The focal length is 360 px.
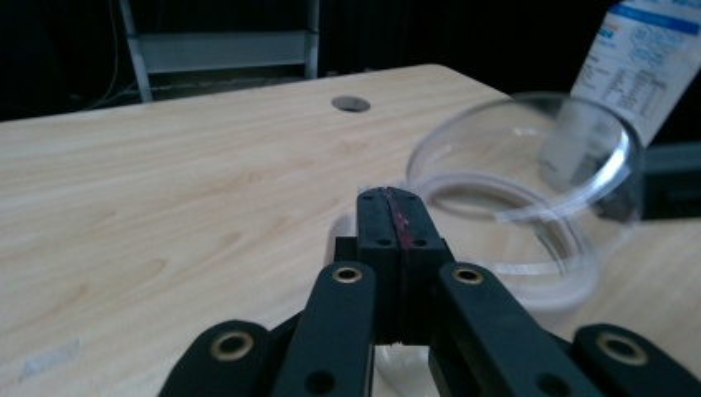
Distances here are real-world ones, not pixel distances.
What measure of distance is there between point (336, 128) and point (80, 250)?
25.5cm

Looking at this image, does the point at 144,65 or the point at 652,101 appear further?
the point at 144,65

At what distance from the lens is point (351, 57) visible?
1.99 meters

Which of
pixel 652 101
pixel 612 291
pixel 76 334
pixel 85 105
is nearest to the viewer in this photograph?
pixel 76 334

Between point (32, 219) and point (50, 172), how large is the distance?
0.06 meters

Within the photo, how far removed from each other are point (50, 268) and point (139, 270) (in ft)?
0.17

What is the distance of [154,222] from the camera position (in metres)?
0.25

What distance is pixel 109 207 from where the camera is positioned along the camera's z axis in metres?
0.26

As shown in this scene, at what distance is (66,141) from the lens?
0.32 meters

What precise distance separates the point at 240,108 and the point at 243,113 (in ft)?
0.04

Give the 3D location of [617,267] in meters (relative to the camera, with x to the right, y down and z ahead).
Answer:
(0.203, 0.052, 0.271)

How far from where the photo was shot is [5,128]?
31.8cm

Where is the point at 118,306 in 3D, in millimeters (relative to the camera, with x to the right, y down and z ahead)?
(-130, 60, 199)

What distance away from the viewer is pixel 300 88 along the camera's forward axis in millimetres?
466

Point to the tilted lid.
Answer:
[529,149]

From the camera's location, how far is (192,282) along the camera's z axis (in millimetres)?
217

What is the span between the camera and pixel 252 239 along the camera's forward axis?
251 mm

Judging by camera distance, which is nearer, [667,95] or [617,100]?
[667,95]
